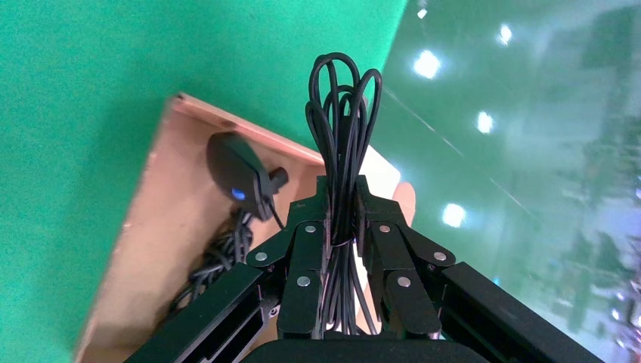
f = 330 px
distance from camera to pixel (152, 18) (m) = 0.291
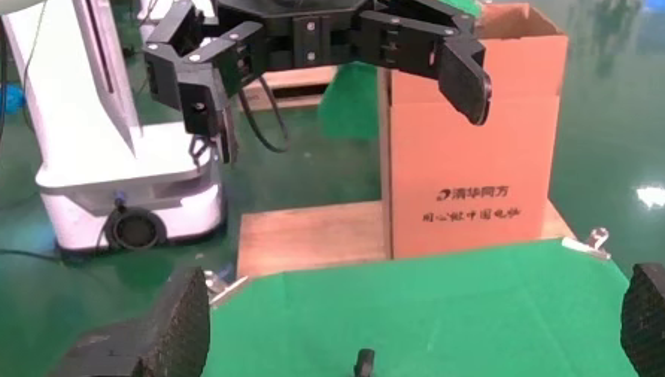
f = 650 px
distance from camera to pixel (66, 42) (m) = 1.976
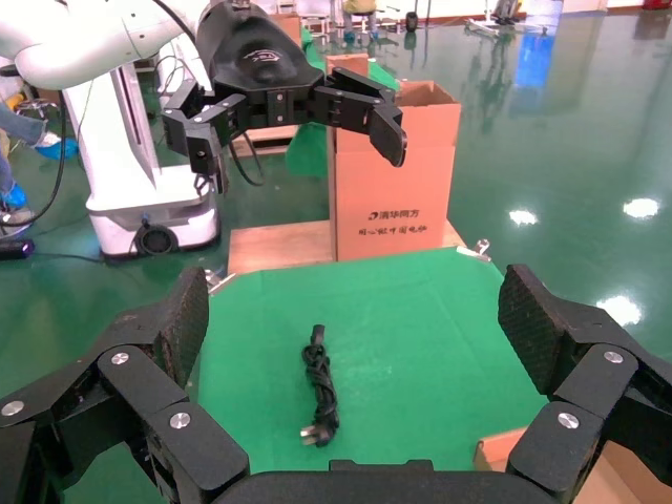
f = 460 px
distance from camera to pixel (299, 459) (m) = 0.602
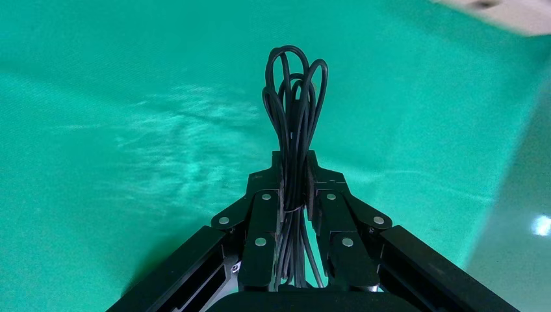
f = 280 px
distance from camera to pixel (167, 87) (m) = 0.229
